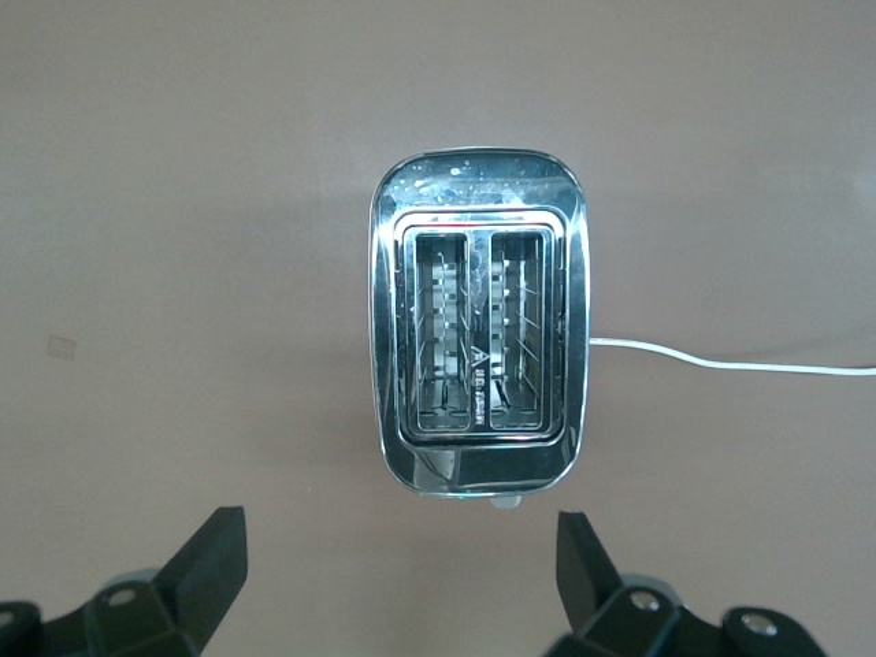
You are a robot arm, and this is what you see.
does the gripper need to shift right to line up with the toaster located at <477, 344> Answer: yes
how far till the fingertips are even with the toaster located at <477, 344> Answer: 21.6 centimetres
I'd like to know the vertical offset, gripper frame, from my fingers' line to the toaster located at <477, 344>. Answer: up: 2.5 centimetres
